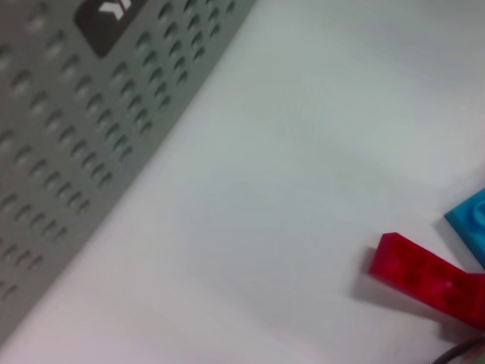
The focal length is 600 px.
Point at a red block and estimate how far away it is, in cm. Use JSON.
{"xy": [476, 299], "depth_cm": 20.3}
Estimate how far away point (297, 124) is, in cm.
23.3
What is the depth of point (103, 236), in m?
0.215
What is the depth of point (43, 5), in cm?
11.1
